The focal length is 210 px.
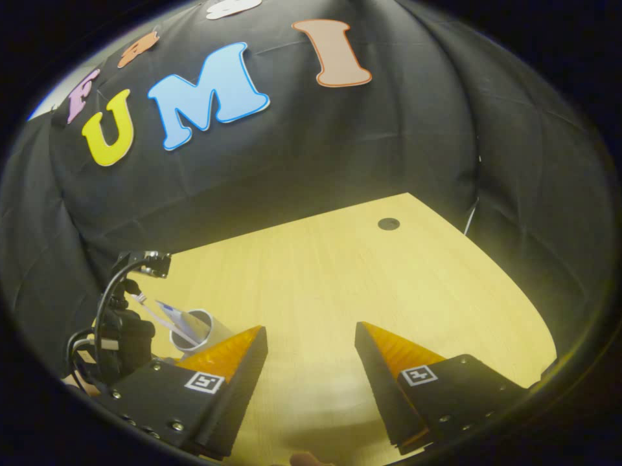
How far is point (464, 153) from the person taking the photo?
47.7 centimetres

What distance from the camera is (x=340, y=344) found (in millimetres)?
254

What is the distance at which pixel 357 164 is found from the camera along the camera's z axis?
539 millimetres

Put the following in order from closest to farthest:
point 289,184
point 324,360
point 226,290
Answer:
point 324,360, point 226,290, point 289,184

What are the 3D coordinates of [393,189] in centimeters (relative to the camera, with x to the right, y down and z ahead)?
(25.2, -15.0, 58.6)

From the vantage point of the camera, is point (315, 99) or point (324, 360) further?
point (315, 99)

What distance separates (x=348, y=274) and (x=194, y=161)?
545mm

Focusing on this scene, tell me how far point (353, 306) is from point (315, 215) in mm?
371

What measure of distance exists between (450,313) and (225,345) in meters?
0.30

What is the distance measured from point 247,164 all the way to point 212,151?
118mm

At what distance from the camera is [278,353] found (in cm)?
25.9

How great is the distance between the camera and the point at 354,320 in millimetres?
287

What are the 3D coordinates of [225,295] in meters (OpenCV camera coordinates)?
(-0.186, 0.153, 0.404)

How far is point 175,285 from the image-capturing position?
1.546 feet

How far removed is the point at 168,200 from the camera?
1.871 ft

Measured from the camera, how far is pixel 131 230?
60.3cm

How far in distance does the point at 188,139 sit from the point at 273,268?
1.598ft

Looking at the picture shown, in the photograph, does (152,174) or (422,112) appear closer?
(422,112)

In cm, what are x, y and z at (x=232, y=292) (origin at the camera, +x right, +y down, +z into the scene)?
(-17.0, 14.6, 40.9)

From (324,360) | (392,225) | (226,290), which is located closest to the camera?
(324,360)

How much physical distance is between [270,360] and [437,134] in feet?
2.36

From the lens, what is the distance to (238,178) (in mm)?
546
